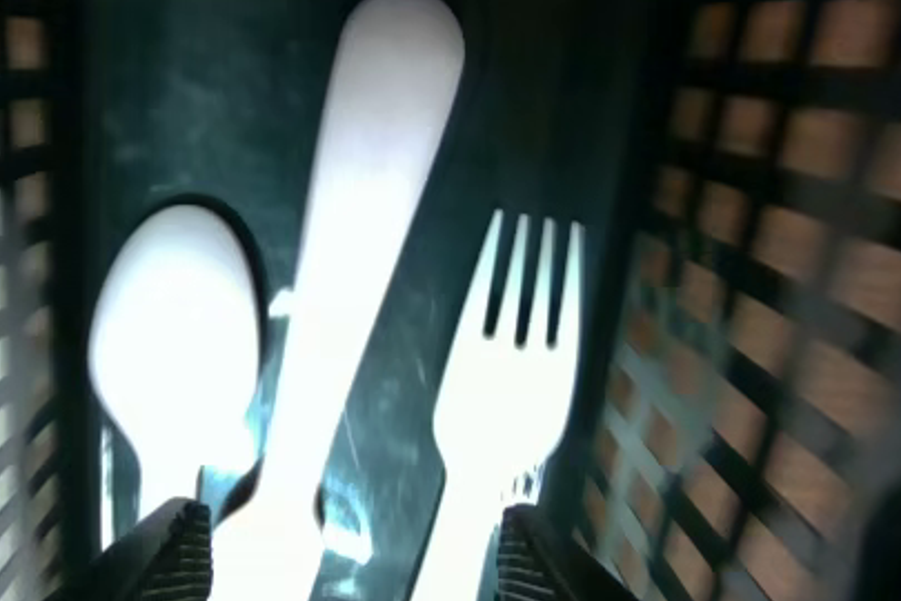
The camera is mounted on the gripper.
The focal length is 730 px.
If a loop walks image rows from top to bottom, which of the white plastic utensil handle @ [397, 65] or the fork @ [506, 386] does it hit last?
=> The fork.
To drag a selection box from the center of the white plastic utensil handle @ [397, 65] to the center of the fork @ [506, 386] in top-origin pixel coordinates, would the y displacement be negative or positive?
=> Positive.
